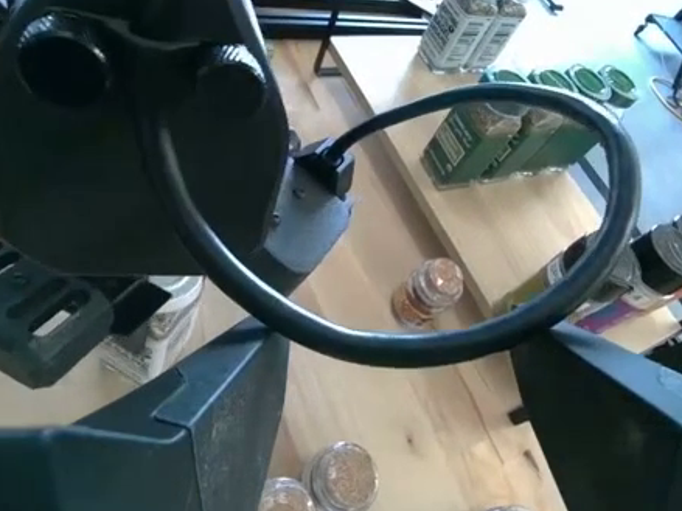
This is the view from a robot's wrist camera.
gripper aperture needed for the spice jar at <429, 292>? 3.6 centimetres
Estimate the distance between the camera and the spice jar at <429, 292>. 37.4 centimetres
